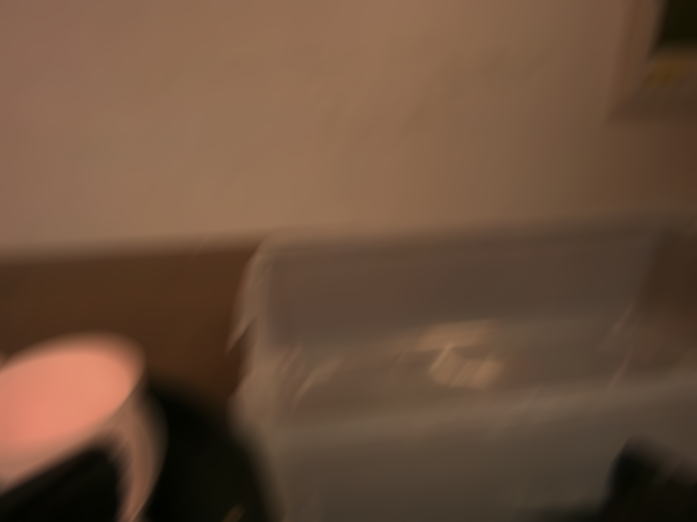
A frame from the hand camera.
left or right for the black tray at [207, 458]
Left
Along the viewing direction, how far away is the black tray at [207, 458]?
31.5 centimetres
